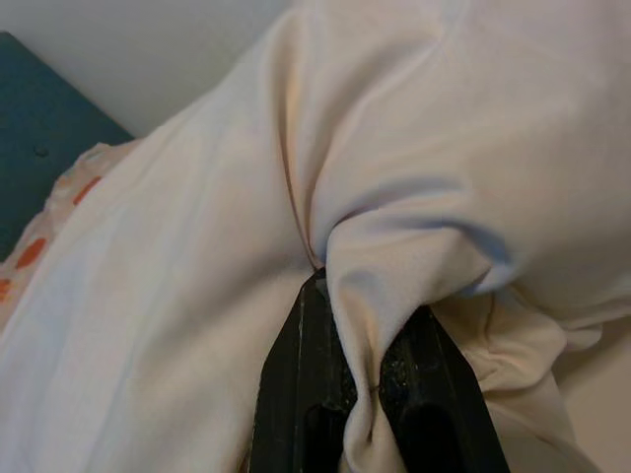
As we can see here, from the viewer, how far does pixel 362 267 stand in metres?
0.07

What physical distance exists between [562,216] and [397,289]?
1.46 inches

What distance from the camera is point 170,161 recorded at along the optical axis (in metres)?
0.14

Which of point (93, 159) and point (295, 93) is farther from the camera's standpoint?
point (93, 159)

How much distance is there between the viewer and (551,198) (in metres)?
0.08

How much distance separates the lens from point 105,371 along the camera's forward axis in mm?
93

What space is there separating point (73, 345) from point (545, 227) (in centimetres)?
12.1

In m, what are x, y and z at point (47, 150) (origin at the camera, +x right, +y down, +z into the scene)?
(-0.587, -0.176, 0.860)

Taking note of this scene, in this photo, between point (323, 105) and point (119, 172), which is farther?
point (119, 172)

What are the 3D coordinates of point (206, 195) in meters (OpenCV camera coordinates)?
(-0.031, -0.010, 0.110)

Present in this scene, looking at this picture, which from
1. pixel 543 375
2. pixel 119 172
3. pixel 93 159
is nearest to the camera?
pixel 543 375

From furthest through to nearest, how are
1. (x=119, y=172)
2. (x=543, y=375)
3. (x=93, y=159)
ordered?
(x=93, y=159) → (x=119, y=172) → (x=543, y=375)

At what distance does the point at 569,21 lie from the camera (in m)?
0.09

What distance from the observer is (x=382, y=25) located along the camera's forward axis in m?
0.12

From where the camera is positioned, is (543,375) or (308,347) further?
(543,375)

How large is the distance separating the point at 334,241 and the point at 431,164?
25mm

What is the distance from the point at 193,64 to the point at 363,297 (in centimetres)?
97.4

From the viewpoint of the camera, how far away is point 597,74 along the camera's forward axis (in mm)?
85

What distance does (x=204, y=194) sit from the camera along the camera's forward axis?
0.364 feet

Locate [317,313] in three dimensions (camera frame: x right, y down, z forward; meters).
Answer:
(0.000, 0.016, 0.076)

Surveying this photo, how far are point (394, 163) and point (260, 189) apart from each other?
3.7 centimetres

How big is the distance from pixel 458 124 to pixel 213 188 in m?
0.07

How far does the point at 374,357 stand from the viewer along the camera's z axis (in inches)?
2.74
